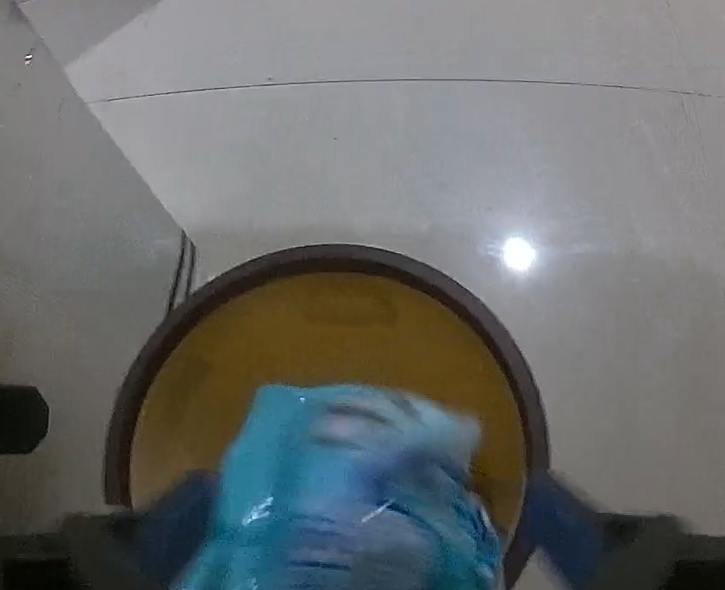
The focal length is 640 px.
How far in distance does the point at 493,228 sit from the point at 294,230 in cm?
21.1

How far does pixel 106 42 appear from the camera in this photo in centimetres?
89.9

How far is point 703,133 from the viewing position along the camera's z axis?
2.159 ft

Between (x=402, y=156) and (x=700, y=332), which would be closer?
(x=700, y=332)

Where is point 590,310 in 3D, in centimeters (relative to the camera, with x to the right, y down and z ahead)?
(22.0, 1.4, 59.6)

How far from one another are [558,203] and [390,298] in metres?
0.334

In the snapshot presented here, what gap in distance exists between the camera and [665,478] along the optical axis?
1.699 feet

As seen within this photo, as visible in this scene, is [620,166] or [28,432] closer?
[28,432]

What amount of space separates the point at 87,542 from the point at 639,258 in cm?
62.1

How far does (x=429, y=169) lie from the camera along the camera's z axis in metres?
0.694

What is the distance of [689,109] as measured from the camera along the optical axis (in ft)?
2.214

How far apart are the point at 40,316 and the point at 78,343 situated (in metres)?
0.059

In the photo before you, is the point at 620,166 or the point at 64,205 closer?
the point at 64,205

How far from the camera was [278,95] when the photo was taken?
2.554 ft

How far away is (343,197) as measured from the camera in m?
0.697

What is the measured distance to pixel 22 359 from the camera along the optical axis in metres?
0.407

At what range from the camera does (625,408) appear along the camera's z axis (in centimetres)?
55.1

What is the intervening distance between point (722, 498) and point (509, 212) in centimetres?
35.8

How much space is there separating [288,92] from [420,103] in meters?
0.169

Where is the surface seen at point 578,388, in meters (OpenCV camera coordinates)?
(0.199, 0.086, 0.567)

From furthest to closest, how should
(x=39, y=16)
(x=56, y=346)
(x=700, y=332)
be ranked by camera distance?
1. (x=39, y=16)
2. (x=700, y=332)
3. (x=56, y=346)

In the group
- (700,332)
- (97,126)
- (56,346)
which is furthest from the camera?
(700,332)

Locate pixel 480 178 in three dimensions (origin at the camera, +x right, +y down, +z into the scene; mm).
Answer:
(127, -125, 677)
